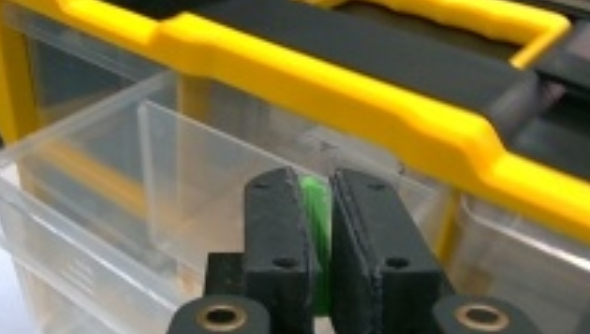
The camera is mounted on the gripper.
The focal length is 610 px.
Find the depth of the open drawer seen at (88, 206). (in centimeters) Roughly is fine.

Looks like 23 cm.

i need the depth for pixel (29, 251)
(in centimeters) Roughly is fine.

About 17 cm from the camera.

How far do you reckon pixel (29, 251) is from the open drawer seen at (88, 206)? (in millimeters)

60 mm

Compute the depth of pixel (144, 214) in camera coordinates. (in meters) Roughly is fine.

Around 0.26 m.

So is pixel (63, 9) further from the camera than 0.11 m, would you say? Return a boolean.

True

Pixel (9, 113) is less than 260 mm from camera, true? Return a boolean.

False

